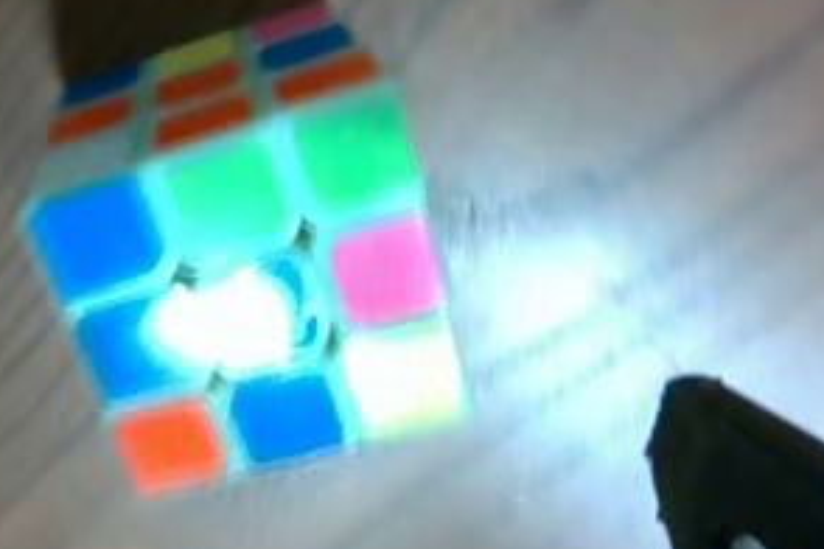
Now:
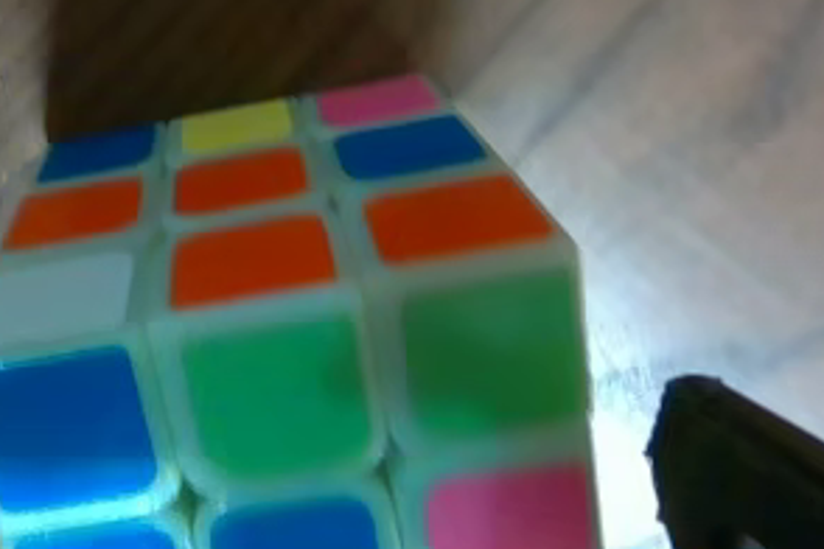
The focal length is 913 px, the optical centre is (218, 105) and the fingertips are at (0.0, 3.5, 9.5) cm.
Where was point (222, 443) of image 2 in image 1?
[200, 236]
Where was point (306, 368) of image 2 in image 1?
[243, 178]
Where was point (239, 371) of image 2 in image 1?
[203, 187]
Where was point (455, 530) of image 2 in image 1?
[351, 274]
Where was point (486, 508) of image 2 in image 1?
[368, 255]
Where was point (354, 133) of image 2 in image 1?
[274, 44]
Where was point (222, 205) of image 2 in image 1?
[185, 96]
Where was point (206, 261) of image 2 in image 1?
[176, 125]
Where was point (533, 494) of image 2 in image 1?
[395, 241]
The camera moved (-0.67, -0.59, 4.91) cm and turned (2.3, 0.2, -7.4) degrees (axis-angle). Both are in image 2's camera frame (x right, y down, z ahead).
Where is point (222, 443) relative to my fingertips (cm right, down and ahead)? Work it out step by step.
In image 1: (200, 236)
Lens distortion: small
Without the rotation = (200, 236) rotated by (-2.3, -0.2, 7.4) degrees = (177, 270)
Parallax in y = 270 - 443 = -173 px
Pixels from centre = 270 - 105 = 165 px
Depth = (focal length × move down - pixels from centre × move ahead) / parallax = (913 × (-0.59) - 165 × 4.91) / (-173) = (-538.67 - 810.15) / (-173) = -1348.82 / (-173) = 7.8 cm
Right of the camera = (x - centre x) × depth / focal length = (222 - 218) × 7.8 / 913 = 0.0 cm
Down from the camera = (y - centre y) × depth / focal length = (443 - 105) × 7.8 / 913 = 2.9 cm
Offset = (right, down, depth) - fingertips = (0.0, 2.9, 7.8) - (0.0, 3.5, 9.5) = (0.0, -0.6, -1.7) cm
Is that point where the fingertips would close? maybe
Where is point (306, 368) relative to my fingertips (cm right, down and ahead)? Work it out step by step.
In image 1: (243, 178)
Lens distortion: small
Without the rotation = (243, 178) rotated by (-2.3, -0.2, 7.4) degrees = (228, 217)
Parallax in y = 217 - 368 = -151 px
Pixels from centre = 217 - 105 = 112 px
Depth = (focal length × move down - pixels from centre × move ahead) / parallax = (913 × (-0.59) - 112 × 4.91) / (-151) = (-538.67 - 549.92) / (-151) = -1088.59 / (-151) = 7.2 cm
Right of the camera = (x - centre x) × depth / focal length = (306 - 218) × 7.2 / 913 = 0.7 cm
Down from the camera = (y - centre y) × depth / focal length = (368 - 105) × 7.2 / 913 = 2.1 cm
Offset = (right, down, depth) - fingertips = (0.7, 2.1, 7.2) - (0.0, 3.5, 9.5) = (0.7, -1.4, -2.3) cm
Is that point where the fingertips would close? no
